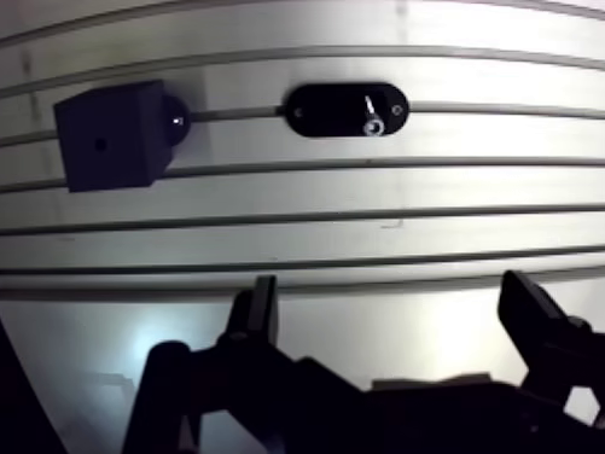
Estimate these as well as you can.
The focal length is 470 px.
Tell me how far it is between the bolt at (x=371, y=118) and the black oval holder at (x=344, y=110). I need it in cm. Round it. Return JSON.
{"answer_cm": 4}
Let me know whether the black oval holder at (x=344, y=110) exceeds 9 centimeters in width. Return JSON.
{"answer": false}
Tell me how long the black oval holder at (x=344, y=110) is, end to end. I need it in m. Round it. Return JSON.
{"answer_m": 0.11}
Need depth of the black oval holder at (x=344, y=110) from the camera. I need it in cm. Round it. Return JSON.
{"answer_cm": 37}
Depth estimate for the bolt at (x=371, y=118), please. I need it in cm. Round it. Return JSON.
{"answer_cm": 34}
